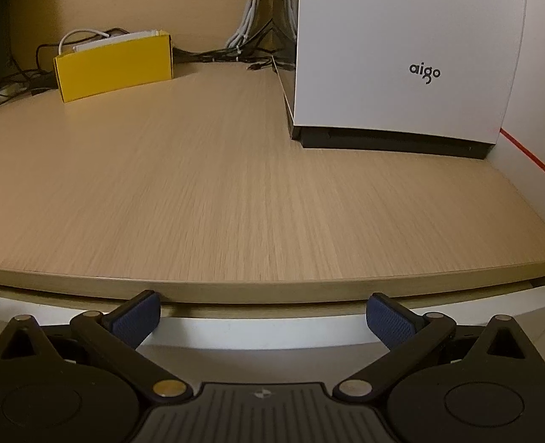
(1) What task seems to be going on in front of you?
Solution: Unclear; the gripper is just facing a table
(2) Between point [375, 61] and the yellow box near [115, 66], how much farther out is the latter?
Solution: 0.183 m
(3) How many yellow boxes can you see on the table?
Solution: There is one yellow box on the table.
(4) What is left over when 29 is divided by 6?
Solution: 5
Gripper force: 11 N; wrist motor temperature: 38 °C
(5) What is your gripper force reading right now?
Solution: My gripper force reads 11 N.
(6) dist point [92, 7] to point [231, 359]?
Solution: 0.703 m
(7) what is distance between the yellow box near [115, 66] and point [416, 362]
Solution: 0.531 m
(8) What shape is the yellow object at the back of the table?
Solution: A rectangular block
